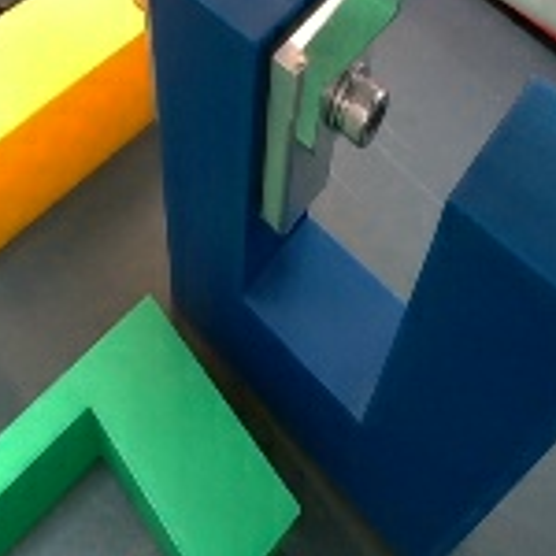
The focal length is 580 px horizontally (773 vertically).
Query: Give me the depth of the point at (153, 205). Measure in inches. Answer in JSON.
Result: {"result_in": 8.3}
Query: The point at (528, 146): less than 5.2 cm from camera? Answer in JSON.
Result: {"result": false}
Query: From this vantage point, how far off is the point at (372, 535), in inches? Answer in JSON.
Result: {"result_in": 6.9}
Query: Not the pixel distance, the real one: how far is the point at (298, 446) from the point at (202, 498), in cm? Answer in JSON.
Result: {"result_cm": 4.7}
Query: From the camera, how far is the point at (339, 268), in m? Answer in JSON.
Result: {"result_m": 0.179}
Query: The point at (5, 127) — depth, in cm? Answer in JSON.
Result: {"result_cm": 17.0}
